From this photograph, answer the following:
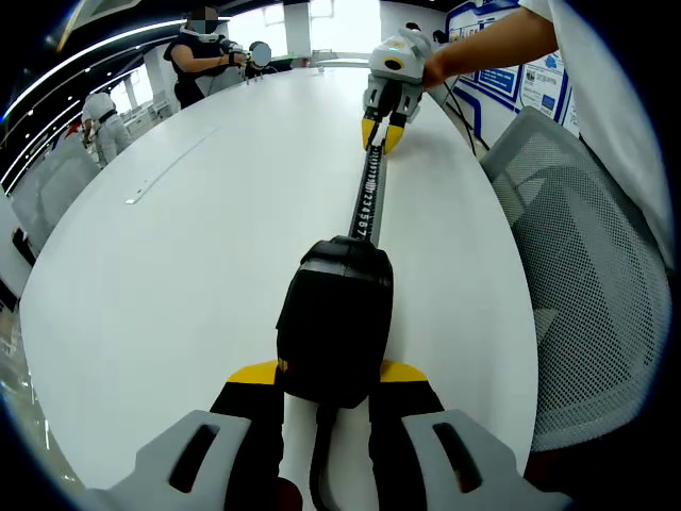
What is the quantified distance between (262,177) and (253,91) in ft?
2.739

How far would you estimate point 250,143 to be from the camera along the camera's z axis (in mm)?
355

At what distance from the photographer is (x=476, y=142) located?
209.2cm

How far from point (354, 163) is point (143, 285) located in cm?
30.8

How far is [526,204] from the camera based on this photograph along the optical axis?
9.16 inches

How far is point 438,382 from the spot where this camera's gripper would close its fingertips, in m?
0.076

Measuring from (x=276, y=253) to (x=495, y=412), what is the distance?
0.232 m

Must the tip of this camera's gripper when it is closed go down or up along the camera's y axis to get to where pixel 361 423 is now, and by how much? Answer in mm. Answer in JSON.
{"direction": "down", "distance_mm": 48}

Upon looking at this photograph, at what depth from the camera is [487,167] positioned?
310 millimetres

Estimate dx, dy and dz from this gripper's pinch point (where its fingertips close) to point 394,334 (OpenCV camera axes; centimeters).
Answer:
(3.9, -0.3, 3.9)

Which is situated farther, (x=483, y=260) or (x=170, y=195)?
(x=170, y=195)

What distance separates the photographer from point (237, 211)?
9.33 inches

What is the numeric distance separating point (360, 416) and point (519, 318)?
0.543 feet

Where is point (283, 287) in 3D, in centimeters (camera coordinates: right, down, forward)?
(-4.3, 2.4, 17.9)

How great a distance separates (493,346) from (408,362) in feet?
0.255

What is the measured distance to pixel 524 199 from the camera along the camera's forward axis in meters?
0.239

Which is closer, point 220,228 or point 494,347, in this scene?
point 494,347

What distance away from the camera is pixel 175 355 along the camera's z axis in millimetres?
138

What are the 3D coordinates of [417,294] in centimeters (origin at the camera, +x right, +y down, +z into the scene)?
(6.6, 2.9, 17.4)

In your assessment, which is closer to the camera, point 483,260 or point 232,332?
point 232,332

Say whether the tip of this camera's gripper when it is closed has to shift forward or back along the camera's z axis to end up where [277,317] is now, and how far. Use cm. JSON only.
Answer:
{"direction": "forward", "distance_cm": 4.8}

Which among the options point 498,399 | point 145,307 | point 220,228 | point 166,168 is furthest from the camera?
point 166,168

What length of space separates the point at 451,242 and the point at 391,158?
0.553 ft

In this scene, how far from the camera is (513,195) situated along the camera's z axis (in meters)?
0.262

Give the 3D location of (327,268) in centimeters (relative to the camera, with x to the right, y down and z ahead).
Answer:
(-0.3, 0.4, 8.0)

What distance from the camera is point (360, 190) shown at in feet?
0.791

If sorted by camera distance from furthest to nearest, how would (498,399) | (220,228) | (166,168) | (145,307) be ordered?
1. (166,168)
2. (220,228)
3. (145,307)
4. (498,399)
